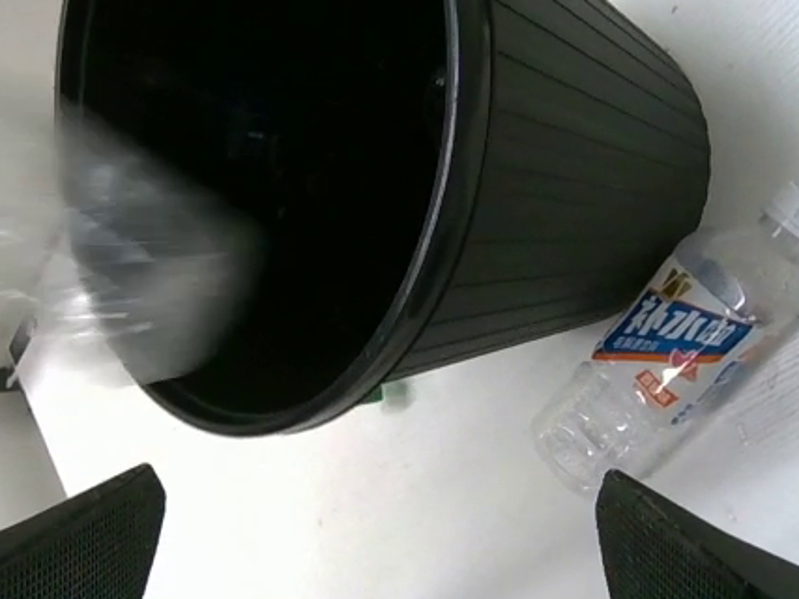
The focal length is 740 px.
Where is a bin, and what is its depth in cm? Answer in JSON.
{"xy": [464, 156], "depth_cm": 20.9}
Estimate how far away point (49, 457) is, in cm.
109.6
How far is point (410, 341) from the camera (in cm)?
23.8
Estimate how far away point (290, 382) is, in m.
0.324
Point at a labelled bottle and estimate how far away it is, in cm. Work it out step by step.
Pixel: (730, 292)
Opposite edges: (644, 293), (734, 383)
Size in pixels = √((734 - 644)² + (383 - 293)²) = 127 px
Actual size ≈ 6.6 cm
Depth = focal length × actual size / size in pixels = 740 × 6.6 / 127 = 38.5 cm
